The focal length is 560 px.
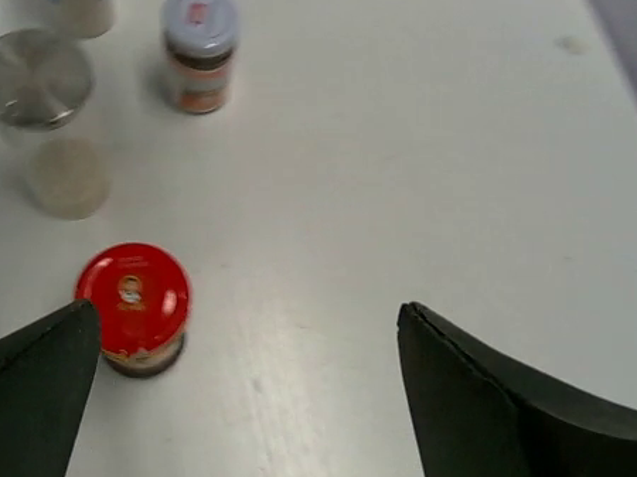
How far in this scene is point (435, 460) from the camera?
0.117 metres

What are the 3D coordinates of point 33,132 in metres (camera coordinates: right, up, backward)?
(-0.175, 0.065, -0.327)

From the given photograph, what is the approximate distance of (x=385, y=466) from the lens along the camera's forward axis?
438 mm

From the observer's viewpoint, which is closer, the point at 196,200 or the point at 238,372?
the point at 238,372

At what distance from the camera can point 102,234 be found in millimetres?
448

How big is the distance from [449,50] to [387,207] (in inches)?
8.19

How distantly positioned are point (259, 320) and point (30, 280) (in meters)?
0.186

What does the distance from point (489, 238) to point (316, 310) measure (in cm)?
18.6

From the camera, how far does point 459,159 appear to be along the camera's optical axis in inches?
22.10

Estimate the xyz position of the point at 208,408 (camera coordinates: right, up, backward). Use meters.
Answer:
(-0.085, -0.131, -0.420)

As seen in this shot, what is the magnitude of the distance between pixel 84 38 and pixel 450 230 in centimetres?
39.0

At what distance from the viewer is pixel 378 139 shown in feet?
1.794

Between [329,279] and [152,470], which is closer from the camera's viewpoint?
[152,470]

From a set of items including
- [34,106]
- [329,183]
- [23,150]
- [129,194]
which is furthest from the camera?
[329,183]

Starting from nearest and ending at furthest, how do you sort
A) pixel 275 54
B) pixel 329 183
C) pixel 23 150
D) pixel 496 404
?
pixel 496 404 < pixel 23 150 < pixel 329 183 < pixel 275 54

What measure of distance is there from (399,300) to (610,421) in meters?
0.421

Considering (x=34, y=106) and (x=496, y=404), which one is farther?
(x=34, y=106)

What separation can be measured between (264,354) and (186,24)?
0.268m

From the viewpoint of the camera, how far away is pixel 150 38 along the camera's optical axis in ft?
1.727

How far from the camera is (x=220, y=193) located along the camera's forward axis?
487mm

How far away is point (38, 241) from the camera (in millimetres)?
433

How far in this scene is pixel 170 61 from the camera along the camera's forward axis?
455 mm

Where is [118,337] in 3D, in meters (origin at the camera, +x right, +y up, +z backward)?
(-0.110, -0.054, -0.295)
